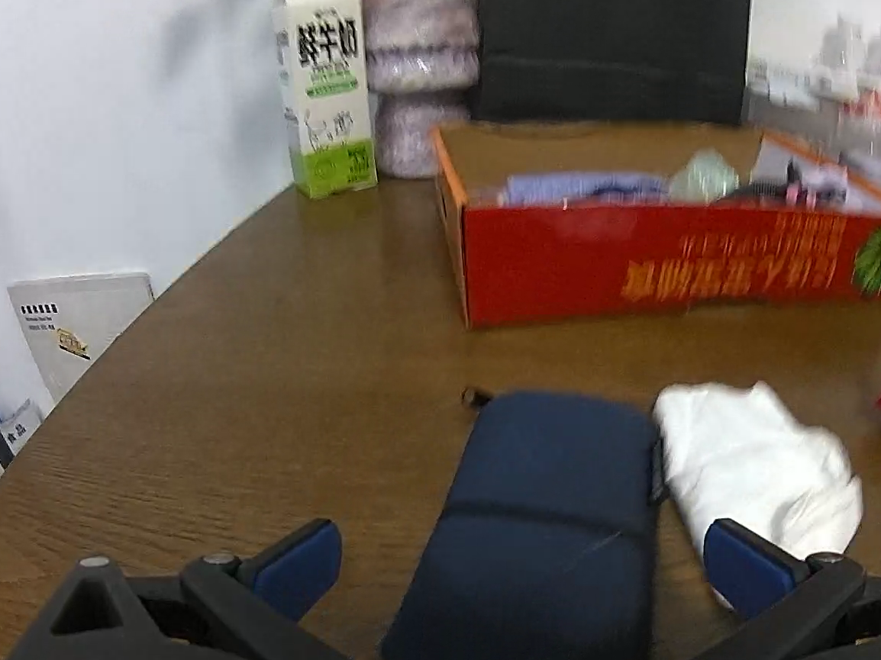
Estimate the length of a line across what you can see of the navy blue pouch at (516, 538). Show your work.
Physical span ~ 7.6 cm
Opposite edges: (430, 535), (656, 544)
Span in pixels = sqrt((656 - 430)**2 + (544 - 535)**2) = 226 px
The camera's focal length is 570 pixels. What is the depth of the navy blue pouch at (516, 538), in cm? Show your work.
Depth = focal length * physical span / span in pixels = 570 * 7.6 / 226 = 19.2 cm
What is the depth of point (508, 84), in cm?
49.4
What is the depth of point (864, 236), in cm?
32.0
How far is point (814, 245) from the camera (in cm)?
31.6
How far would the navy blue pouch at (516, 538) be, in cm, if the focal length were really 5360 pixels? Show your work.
Depth = focal length * physical span / span in pixels = 5360 * 7.6 / 226 = 180.2 cm
